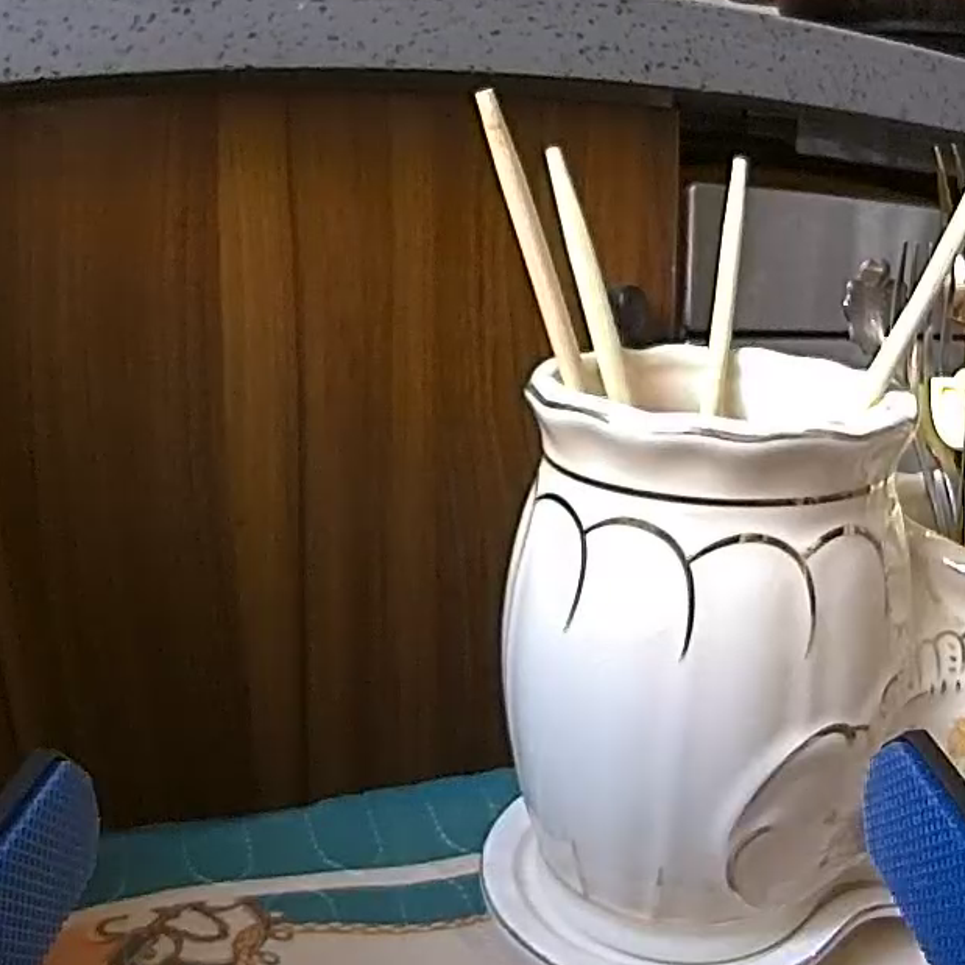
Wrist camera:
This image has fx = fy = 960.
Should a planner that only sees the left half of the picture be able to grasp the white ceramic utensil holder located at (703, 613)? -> no
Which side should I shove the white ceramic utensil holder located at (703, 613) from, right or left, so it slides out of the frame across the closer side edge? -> left
